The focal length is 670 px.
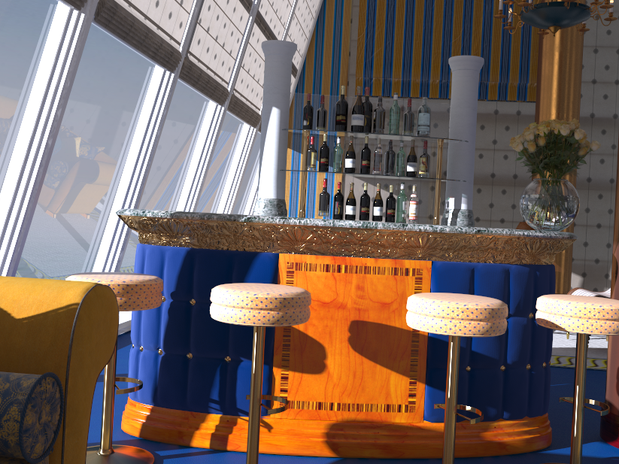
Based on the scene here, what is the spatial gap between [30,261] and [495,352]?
77.3ft

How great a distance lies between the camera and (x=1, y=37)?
23.0 metres

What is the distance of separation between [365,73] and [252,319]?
753 cm

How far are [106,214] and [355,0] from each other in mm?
18507

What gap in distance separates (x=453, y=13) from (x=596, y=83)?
2230mm

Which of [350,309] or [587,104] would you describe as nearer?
[350,309]

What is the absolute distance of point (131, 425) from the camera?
10.4 ft

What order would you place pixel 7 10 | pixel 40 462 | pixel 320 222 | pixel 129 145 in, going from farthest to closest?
1. pixel 129 145
2. pixel 7 10
3. pixel 320 222
4. pixel 40 462

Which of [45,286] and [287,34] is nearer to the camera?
[45,286]

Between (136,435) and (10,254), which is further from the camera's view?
(10,254)

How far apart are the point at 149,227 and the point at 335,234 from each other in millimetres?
871

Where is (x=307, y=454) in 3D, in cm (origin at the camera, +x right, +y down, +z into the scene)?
(-1, 99, 300)

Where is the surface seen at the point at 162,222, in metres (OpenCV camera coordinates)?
(-0.67, -0.04, 3.06)

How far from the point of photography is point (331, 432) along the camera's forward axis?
3.01 meters

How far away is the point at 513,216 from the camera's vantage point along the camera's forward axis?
9.34 m

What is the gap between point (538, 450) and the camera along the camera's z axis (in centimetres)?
322

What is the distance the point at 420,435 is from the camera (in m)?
3.04

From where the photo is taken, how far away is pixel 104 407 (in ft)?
9.20

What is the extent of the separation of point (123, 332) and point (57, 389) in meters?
4.12

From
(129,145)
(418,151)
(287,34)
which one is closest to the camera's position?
(418,151)

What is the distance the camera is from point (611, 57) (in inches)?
359

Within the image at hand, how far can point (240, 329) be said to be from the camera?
9.94 ft

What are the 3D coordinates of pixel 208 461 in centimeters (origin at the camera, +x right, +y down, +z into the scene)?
(-43, 99, 291)
